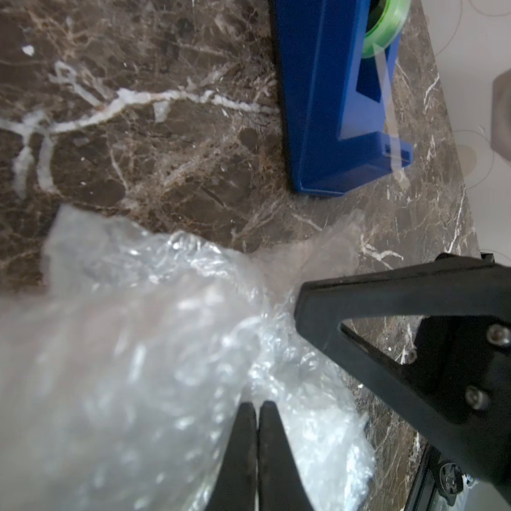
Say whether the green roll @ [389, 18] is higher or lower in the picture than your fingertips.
Higher

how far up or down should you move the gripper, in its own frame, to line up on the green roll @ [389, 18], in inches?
5.0in up

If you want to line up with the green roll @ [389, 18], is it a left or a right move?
Right

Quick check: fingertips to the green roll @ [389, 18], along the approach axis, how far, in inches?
5.7in

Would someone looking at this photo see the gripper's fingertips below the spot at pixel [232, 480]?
No

